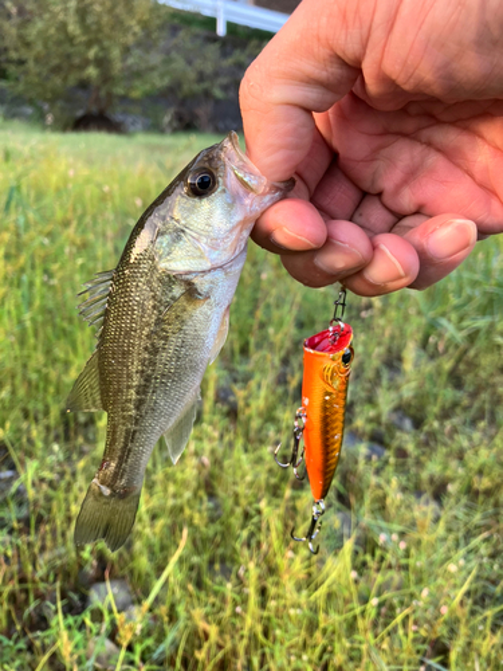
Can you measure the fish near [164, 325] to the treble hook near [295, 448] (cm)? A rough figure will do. 5 centimeters.
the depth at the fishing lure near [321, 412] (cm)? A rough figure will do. 15 centimeters.
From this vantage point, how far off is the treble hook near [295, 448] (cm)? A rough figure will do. 15 centimeters.
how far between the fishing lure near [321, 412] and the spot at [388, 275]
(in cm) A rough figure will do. 5 centimeters.
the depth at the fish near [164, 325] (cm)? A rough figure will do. 15 centimeters.
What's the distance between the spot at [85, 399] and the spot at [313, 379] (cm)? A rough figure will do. 7 centimeters.
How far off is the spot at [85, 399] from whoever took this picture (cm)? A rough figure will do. 16 centimeters.
